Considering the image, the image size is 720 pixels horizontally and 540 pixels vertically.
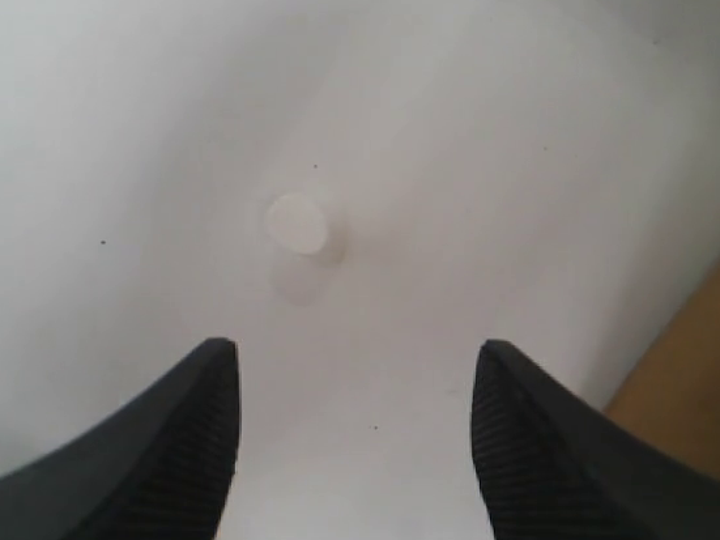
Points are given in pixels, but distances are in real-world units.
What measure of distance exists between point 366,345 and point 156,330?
73 millimetres

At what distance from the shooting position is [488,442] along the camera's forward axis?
11.1cm

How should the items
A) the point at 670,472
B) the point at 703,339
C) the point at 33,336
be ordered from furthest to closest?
the point at 33,336, the point at 703,339, the point at 670,472

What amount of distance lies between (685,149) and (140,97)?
18.3 cm

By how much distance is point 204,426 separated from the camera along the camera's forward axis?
9.7cm

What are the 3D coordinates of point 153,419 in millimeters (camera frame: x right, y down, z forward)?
(-27, 20, 86)

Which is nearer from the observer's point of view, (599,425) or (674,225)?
(599,425)

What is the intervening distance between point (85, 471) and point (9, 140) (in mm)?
200

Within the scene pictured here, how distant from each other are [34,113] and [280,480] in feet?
0.514

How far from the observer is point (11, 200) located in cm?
23.0

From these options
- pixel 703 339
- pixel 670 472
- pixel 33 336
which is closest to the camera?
pixel 670 472

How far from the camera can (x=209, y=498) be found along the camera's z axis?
0.336 feet

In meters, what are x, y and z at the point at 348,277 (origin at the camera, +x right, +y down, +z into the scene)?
(-0.004, 0.003, 0.215)

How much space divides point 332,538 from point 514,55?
0.167 metres

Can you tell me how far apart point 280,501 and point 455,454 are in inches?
2.31

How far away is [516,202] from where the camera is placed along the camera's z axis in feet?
0.688

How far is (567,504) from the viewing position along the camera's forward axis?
7.7 centimetres

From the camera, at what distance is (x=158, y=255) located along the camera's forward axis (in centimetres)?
22.3

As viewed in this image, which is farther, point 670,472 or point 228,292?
point 228,292

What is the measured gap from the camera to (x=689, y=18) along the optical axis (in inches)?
8.11

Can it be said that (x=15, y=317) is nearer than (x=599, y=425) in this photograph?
No

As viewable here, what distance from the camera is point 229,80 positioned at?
0.734ft

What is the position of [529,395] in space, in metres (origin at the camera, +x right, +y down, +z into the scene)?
(0.024, 0.018, 0.095)
